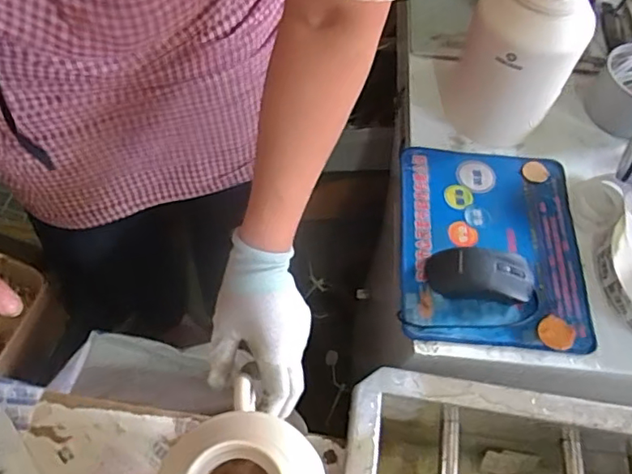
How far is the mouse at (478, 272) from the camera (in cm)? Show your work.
Edge pixels: (423, 269), (534, 280)
True size ≈ 12.3 cm
Size in the image = √((534 − 423)² + (280 − 269)²) = 112 px
Focal length ≈ 550 px
Depth = focal length × true size ÷ size in the image = 550 × 12.3 ÷ 112 = 60.4 cm
